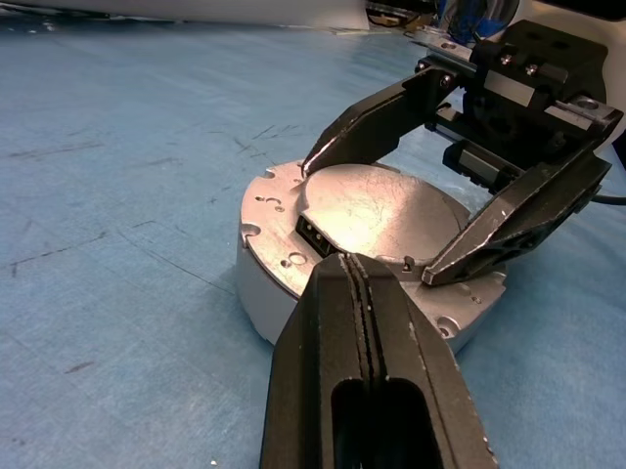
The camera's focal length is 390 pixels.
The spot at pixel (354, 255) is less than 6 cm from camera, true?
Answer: Nope
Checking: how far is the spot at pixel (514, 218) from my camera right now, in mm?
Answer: ~110 mm
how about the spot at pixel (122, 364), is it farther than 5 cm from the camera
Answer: Yep
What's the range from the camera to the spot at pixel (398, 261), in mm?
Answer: ~110 mm
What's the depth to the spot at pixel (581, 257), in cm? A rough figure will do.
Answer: ~22 cm
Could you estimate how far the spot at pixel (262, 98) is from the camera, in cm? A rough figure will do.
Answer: ~36 cm
